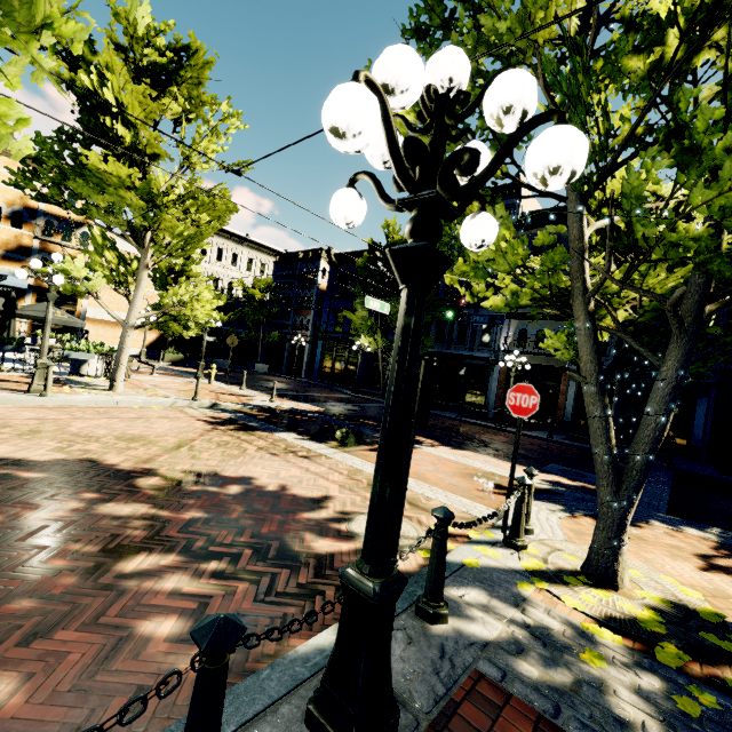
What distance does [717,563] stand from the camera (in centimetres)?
501

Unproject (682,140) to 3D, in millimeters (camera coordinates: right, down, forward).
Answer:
(2358, -1684, 2729)

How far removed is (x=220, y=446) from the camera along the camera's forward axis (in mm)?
7562

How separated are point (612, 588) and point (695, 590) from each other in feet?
4.02

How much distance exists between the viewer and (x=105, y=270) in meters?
10.7

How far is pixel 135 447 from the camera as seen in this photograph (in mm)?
6680

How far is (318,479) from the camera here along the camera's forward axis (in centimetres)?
640

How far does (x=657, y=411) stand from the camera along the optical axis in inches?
150

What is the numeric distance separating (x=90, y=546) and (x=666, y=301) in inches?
235

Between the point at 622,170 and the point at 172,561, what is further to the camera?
the point at 622,170

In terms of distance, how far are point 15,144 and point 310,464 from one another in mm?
6221

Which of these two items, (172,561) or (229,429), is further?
(229,429)

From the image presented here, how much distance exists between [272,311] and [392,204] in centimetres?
2980

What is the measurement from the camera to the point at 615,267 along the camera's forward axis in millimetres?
3863

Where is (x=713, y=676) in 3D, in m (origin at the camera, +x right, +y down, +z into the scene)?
(2.69, 2.40, 2.83)

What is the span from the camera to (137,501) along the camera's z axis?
4.58 meters

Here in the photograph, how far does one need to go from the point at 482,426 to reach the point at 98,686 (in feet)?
54.9

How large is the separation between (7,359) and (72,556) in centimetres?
1726

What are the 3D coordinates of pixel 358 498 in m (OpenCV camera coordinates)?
(-0.12, 2.10, 5.80)

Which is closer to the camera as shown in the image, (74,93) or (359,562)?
(359,562)

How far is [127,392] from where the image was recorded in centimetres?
1146

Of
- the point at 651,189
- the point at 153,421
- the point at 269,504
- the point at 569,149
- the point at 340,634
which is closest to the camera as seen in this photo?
the point at 569,149

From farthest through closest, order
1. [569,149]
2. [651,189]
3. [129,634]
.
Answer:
[651,189]
[129,634]
[569,149]
